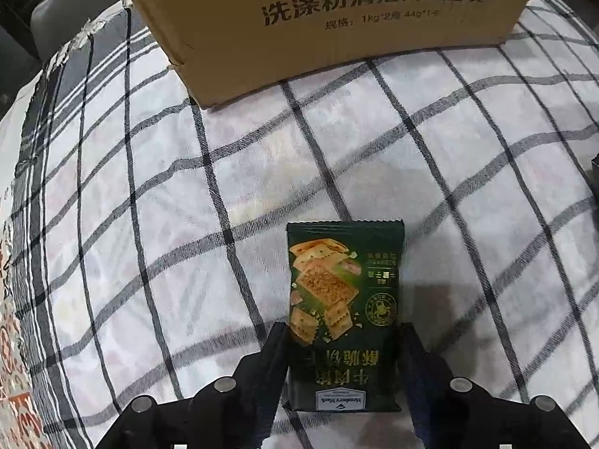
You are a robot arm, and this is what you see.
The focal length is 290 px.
Q: Measure the width of the green cracker packet located at (x=344, y=266) from the image.
A: ~43 millimetres.
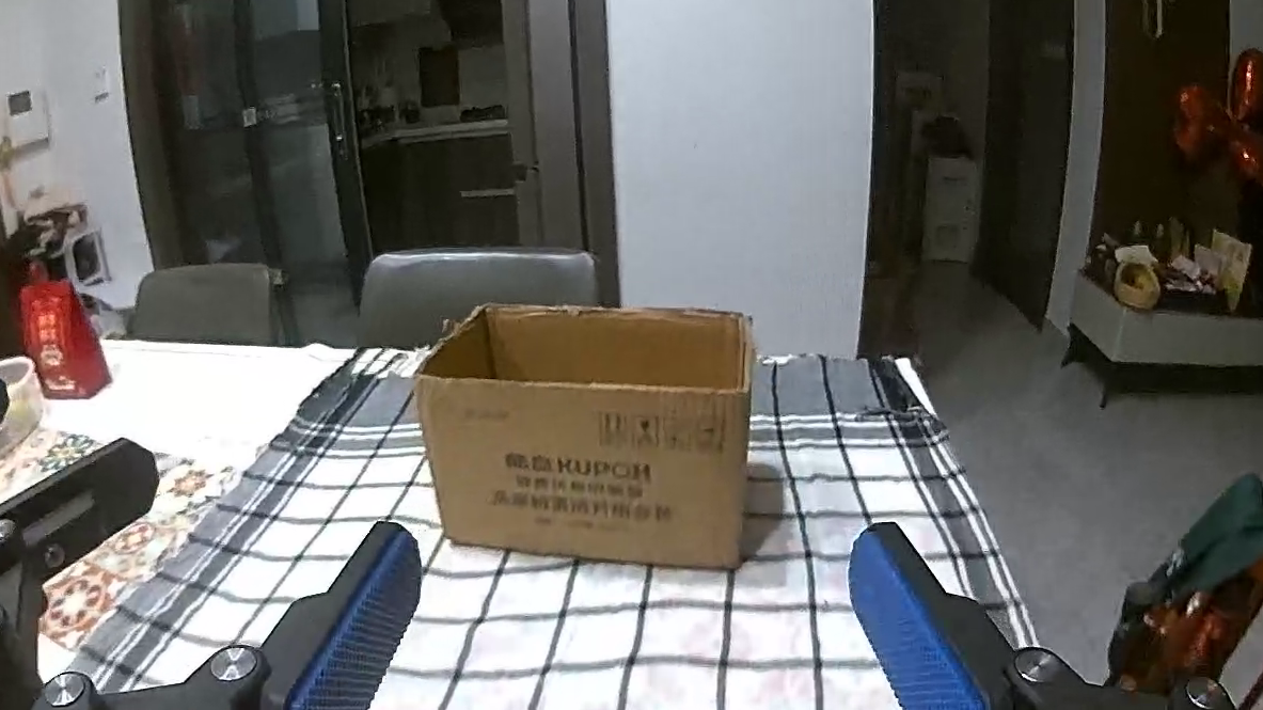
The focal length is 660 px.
Q: Measure the width of the brown cardboard box located at (x=574, y=431) from the image.
A: ~228 millimetres.
